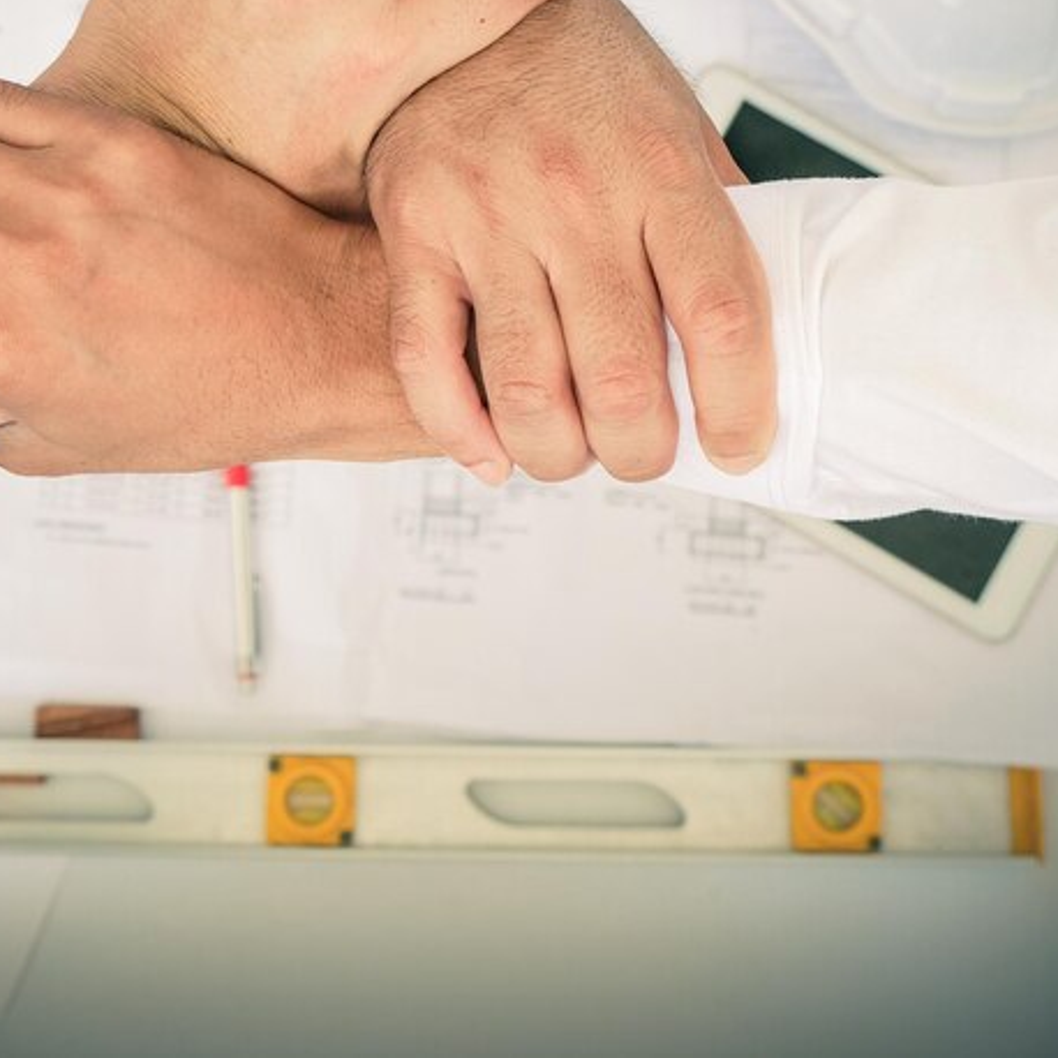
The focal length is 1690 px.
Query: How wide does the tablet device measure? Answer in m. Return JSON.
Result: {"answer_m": 0.163}
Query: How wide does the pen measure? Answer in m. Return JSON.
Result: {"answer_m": 0.009}
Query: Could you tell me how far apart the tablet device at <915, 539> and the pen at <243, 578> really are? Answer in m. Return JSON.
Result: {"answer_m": 0.303}
